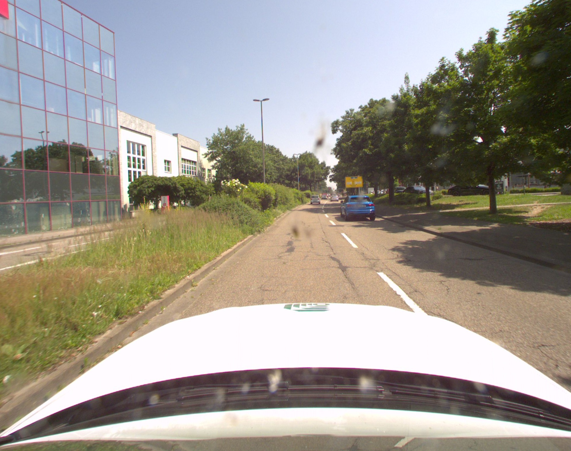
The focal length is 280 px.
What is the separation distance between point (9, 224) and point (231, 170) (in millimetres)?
40914

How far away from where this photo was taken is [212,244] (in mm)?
7624

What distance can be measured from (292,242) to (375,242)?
8.81ft

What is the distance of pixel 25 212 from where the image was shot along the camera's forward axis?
20957 mm

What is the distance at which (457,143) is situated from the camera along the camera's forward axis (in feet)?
48.7

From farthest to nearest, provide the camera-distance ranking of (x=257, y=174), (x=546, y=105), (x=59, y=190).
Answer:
1. (x=257, y=174)
2. (x=59, y=190)
3. (x=546, y=105)

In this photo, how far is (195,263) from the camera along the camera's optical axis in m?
5.90

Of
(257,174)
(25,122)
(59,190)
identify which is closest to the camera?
(25,122)

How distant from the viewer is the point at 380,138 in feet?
80.4

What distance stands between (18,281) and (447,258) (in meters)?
7.54

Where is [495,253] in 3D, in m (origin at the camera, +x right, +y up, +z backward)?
(5.23, -0.70, -6.81)

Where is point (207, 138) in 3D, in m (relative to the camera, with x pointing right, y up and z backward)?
(-14.58, 16.09, -52.53)

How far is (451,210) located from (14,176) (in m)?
29.4

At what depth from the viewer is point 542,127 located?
28.8 ft

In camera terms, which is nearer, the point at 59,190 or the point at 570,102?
the point at 570,102

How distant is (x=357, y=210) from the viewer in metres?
15.9

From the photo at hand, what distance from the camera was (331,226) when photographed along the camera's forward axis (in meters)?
13.9

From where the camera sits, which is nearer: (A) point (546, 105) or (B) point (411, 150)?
(A) point (546, 105)

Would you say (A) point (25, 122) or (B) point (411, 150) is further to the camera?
(A) point (25, 122)

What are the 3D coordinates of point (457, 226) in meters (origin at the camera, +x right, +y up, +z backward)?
(6.93, -0.06, -10.98)

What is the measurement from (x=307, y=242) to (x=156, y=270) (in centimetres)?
541

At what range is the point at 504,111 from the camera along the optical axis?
7833 millimetres

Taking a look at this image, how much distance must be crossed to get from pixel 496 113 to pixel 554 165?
4283 millimetres
